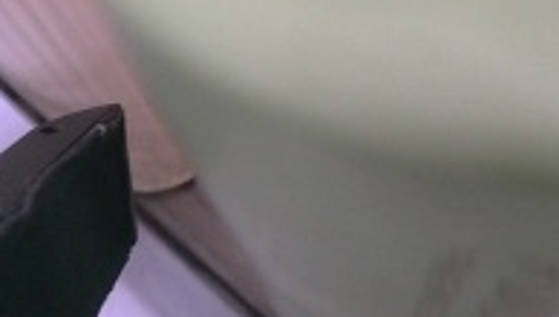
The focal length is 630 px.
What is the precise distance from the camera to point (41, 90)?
16.7cm

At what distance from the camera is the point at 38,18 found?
5.56 inches

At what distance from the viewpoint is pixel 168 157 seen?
0.698ft

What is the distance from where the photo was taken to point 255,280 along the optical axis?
0.22 m

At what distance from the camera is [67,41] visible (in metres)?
0.15

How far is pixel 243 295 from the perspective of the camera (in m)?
0.22
